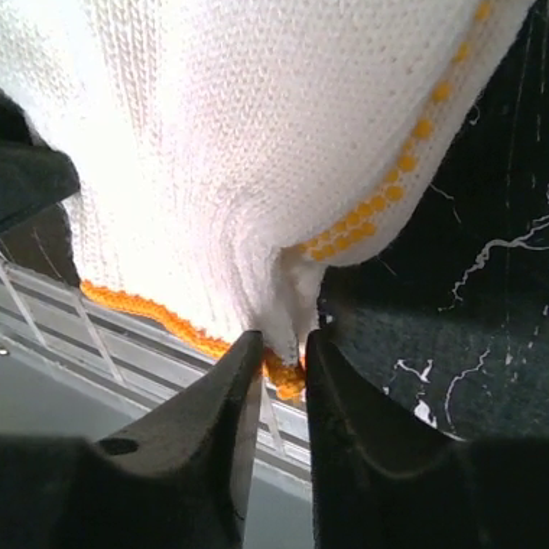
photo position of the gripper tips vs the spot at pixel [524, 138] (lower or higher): lower
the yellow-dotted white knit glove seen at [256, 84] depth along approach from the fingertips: 0.009 metres
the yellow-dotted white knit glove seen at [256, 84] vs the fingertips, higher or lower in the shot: higher
